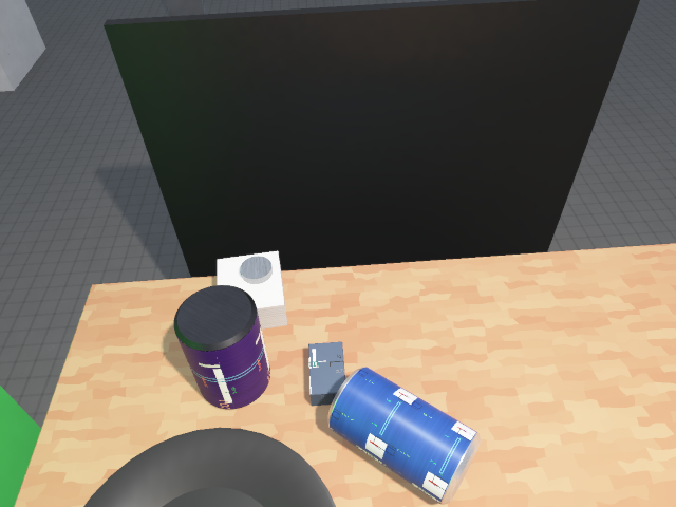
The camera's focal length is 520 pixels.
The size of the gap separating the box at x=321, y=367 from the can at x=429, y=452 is 0.2 inches.
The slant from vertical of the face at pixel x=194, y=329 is 90 degrees.
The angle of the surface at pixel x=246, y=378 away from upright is 0 degrees.
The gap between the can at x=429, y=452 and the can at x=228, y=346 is 3.2 inches.
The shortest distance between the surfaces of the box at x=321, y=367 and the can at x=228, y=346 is 1.6 inches.
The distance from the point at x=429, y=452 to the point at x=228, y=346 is 7.4 inches.
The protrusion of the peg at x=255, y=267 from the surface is 0.3 inches.
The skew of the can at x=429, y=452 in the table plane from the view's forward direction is 53 degrees.
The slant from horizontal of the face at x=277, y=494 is 18 degrees.
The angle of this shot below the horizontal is 45 degrees.
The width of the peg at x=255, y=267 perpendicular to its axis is 1.4 inches.
